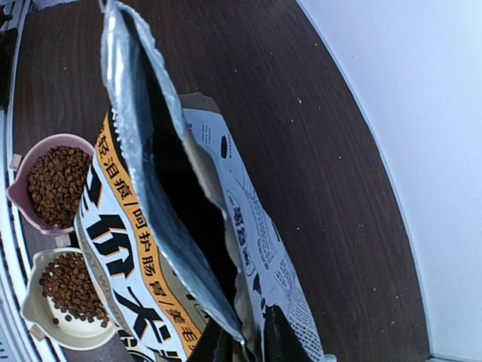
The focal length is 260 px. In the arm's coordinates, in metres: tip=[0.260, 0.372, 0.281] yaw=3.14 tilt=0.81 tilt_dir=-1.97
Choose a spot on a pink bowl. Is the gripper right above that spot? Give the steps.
Pink bowl: at (25, 209)
Spot straight below the gripper: (177, 276)
Offset right in the picture ≈ -0.206 m
Offset up in the picture ≈ 0.066 m
Picture right, in the arm's axes = (cos(yaw), sin(yaw)) = (cos(3.14), sin(3.14)) = (-1.000, 0.002)
Picture up, in the arm's axes = (-sin(yaw), cos(yaw)) = (-0.002, -1.000)
Move = offset right × picture right + offset up × picture up = -0.206 × (-1.000, 0.002) + 0.066 × (-0.002, -1.000) = (0.206, -0.066) m
New position = tip + move = (0.260, 0.372) + (0.206, -0.066) = (0.466, 0.306) m
Distance to move = √(0.206² + (-0.066)²) = 0.216 m
Lined up (within 0.02 m)? 0.216 ≥ 0.02, so no
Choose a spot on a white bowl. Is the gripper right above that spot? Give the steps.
White bowl: at (76, 335)
Spot straight below the gripper: (177, 276)
Offset right in the picture ≈ -0.139 m
Offset up in the picture ≈ -0.087 m
Picture right, in the arm's axes = (cos(yaw), sin(yaw)) = (cos(3.14), sin(3.14)) = (-1.000, 0.002)
Picture up, in the arm's axes = (-sin(yaw), cos(yaw)) = (-0.002, -1.000)
Move = offset right × picture right + offset up × picture up = -0.139 × (-1.000, 0.002) + (-0.087) × (-0.002, -1.000) = (0.139, 0.087) m
New position = tip + move = (0.260, 0.372) + (0.139, 0.087) = (0.399, 0.459) m
Distance to move = √(0.139² + 0.087²) = 0.164 m
Lined up (within 0.02 m)? 0.164 ≥ 0.02, so no
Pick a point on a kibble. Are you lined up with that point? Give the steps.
Kibble: at (56, 180)
Spot straight below the gripper: (177, 276)
Offset right in the picture ≈ -0.167 m
Offset up in the picture ≈ 0.105 m
Picture right, in the arm's axes = (cos(yaw), sin(yaw)) = (cos(3.14), sin(3.14)) = (-1.000, 0.002)
Picture up, in the arm's axes = (-sin(yaw), cos(yaw)) = (-0.002, -1.000)
Move = offset right × picture right + offset up × picture up = -0.167 × (-1.000, 0.002) + 0.105 × (-0.002, -1.000) = (0.167, -0.105) m
New position = tip + move = (0.260, 0.372) + (0.167, -0.105) = (0.427, 0.267) m
Distance to move = √(0.167² + (-0.105)²) = 0.197 m
Lined up (within 0.02 m)? 0.197 ≥ 0.02, so no
